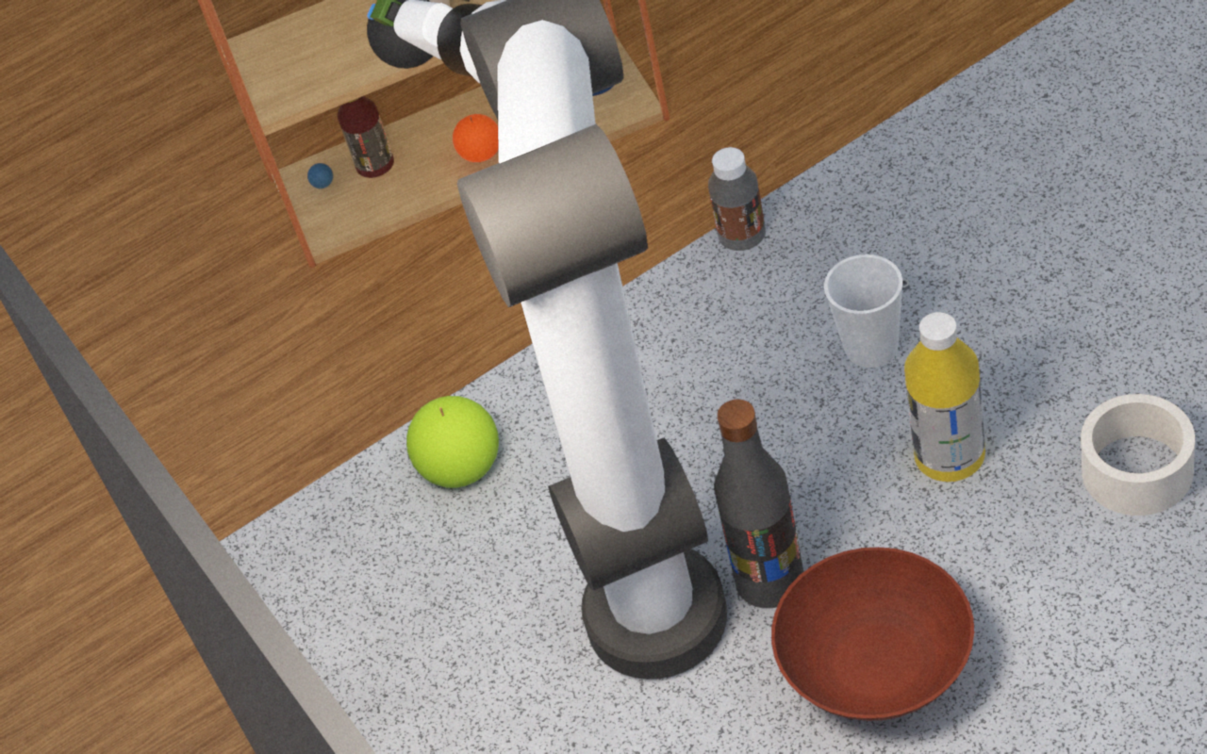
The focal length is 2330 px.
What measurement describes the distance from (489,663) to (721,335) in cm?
40.0

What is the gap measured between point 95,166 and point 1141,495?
2.238 m

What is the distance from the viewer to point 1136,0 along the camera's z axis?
2.371 metres

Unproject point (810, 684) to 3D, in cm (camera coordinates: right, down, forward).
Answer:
(16.9, 25.2, 190.5)

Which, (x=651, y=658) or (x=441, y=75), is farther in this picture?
(x=441, y=75)

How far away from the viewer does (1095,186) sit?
87.45 inches

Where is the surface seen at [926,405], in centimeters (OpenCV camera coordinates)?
(27.2, 2.4, 195.7)

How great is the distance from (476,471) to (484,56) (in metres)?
0.449

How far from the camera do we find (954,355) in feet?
6.330

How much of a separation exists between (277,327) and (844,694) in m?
1.717

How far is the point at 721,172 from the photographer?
217.7cm

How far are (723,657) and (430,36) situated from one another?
0.573 m

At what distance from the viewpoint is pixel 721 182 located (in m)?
2.188

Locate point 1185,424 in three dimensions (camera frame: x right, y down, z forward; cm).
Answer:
(49.3, 4.0, 196.9)

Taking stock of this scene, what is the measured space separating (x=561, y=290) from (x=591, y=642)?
48.4 cm

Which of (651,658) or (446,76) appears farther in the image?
(446,76)

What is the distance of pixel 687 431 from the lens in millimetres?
2118

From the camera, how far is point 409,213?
353.1 cm

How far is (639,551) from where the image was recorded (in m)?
1.838

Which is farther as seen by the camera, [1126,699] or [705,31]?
[705,31]

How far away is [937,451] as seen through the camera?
2002 millimetres
